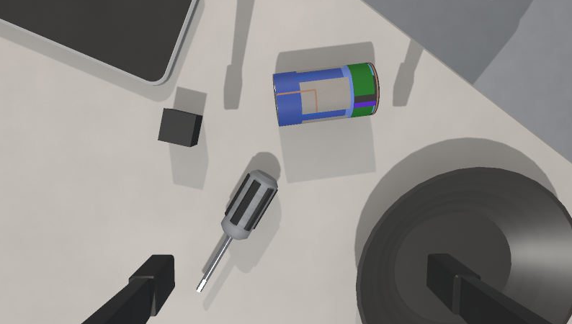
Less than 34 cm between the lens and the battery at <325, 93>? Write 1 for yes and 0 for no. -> 1
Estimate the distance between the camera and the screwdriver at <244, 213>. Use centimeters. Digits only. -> 19.9
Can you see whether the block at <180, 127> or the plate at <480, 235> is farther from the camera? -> plate
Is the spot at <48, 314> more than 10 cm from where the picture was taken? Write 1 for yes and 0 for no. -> 1
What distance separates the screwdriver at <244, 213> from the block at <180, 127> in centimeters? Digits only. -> 6.7
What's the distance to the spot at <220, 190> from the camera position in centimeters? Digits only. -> 21.8
